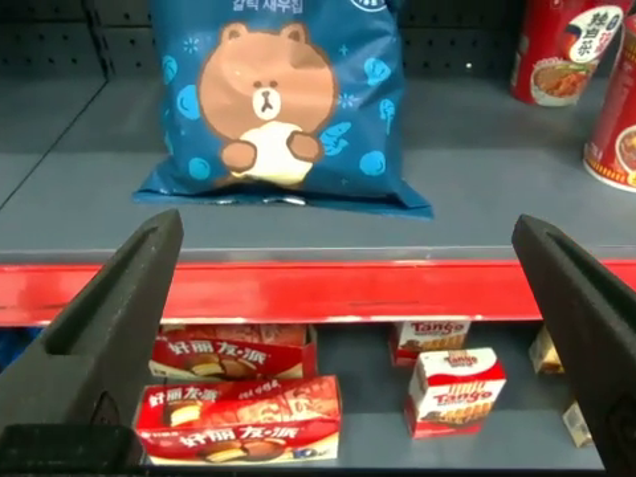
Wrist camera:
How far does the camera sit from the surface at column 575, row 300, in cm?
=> The camera is 9.4 centimeters from the surface at column 575, row 300.
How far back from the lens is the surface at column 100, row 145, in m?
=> Roughly 0.381 meters.
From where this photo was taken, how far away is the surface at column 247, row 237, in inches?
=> It's about 11.3 inches away.
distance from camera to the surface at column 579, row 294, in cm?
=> Approximately 9.3 centimeters.
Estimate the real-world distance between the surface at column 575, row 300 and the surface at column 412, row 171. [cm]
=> It's about 26.3 centimeters.
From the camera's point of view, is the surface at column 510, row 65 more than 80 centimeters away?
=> Nope
